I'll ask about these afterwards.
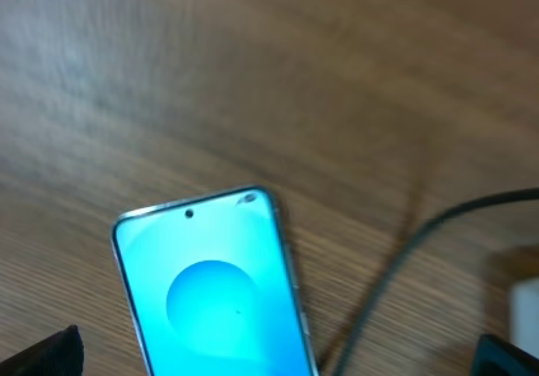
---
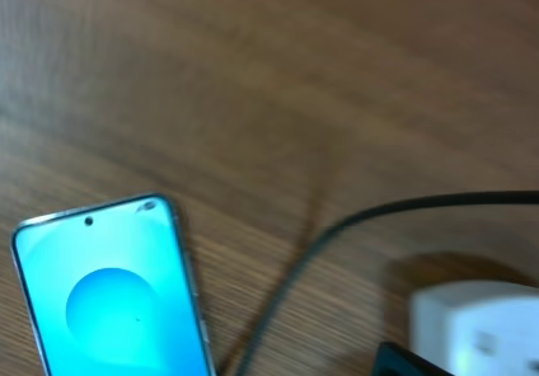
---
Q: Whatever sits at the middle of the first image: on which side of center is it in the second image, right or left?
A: left
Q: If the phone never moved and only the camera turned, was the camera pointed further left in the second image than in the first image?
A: no
